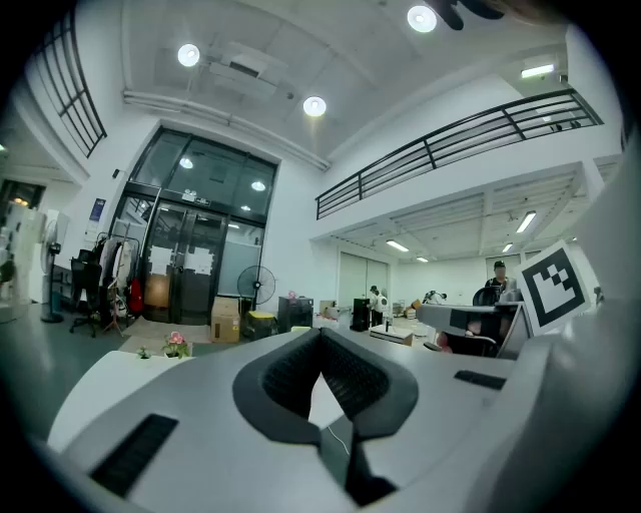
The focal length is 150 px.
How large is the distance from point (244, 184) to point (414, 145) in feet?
14.740

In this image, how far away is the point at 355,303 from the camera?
18.417 feet

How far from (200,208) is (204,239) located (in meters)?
0.830

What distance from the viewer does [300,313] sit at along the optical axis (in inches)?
130.92

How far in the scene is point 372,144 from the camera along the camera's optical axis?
3617 mm

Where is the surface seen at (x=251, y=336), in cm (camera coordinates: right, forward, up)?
(-137.9, 276.5, -164.1)

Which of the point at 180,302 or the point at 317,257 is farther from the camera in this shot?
the point at 317,257

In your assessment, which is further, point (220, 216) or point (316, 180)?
point (316, 180)

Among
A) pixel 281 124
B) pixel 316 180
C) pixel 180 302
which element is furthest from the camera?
pixel 316 180

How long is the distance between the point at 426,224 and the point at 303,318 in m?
3.889

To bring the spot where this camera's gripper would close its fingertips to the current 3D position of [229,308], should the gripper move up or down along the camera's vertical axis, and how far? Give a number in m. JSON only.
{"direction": "down", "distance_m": 1.065}

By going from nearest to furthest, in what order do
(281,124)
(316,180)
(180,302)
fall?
(180,302) < (281,124) < (316,180)

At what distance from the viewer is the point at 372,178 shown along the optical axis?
11.074ft

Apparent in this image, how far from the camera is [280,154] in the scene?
442.9 centimetres

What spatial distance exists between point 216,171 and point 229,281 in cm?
311.3

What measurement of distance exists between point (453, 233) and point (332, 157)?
476.6 centimetres

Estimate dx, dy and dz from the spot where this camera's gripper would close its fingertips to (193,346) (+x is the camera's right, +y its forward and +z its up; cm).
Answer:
(-218.1, 184.9, -150.8)

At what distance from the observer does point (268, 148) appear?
13.618 ft

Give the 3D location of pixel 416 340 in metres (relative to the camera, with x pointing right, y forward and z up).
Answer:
(3.125, 4.046, -2.704)

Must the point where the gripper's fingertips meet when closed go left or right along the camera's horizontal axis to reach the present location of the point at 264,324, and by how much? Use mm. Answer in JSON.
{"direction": "left", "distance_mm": 1055}

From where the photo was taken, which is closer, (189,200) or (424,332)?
(189,200)

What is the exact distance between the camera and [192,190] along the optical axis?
311.2 cm

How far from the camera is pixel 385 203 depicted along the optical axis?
276.5 cm

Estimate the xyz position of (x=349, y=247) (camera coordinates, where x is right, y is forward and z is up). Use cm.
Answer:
(118.3, 592.5, 33.4)

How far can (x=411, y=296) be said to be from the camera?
23.872 ft

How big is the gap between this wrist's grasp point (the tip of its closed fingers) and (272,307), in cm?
415.9

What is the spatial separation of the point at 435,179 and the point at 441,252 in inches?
209.89
